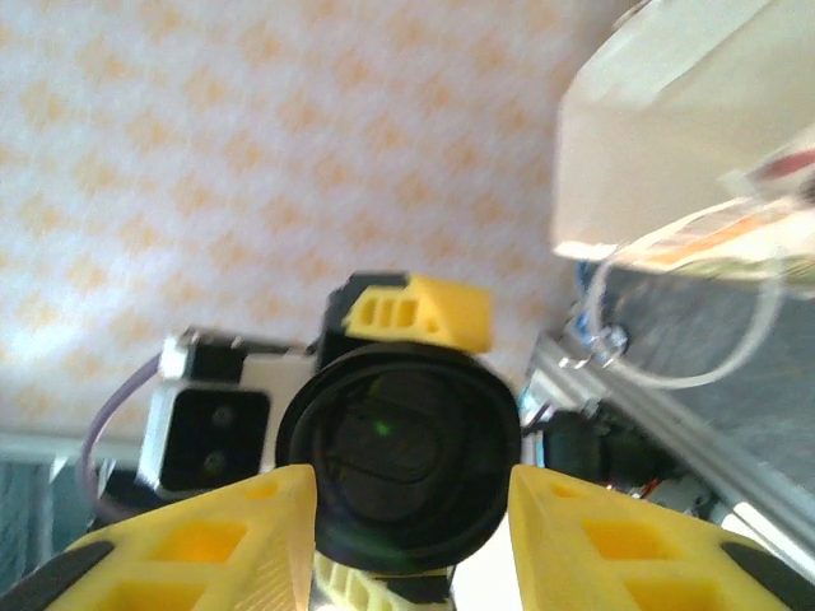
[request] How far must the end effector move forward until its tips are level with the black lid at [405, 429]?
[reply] 68 millimeters
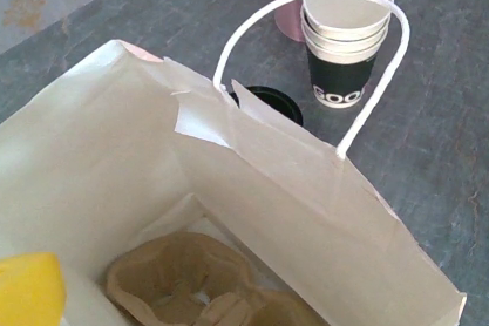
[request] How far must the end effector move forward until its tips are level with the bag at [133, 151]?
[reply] 204 millimeters
